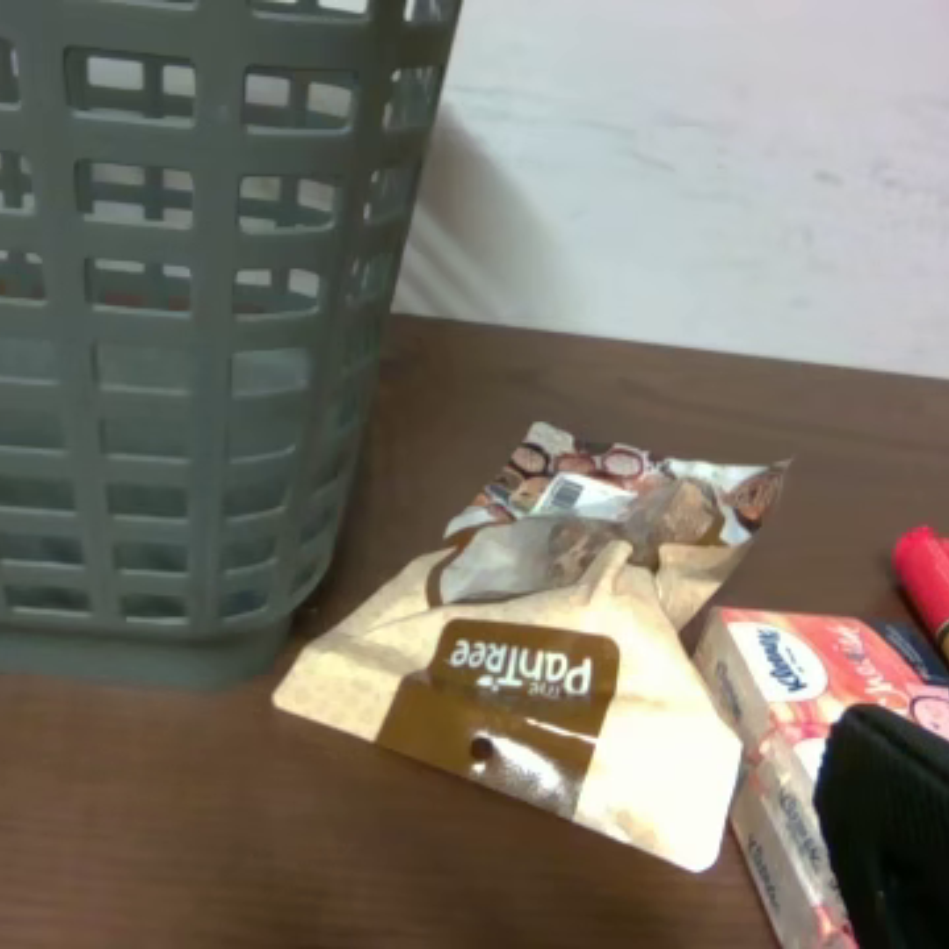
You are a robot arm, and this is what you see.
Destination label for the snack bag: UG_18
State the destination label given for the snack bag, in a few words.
UG_18
Is the spot at (631, 494) left or right of the robot hand?
The spot at (631, 494) is positioned to the gripper's right.
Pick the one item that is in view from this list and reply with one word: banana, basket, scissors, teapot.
Basket
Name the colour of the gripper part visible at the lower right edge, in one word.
Black
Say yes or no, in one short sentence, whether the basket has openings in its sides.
Yes, the basket has openings in its sides.
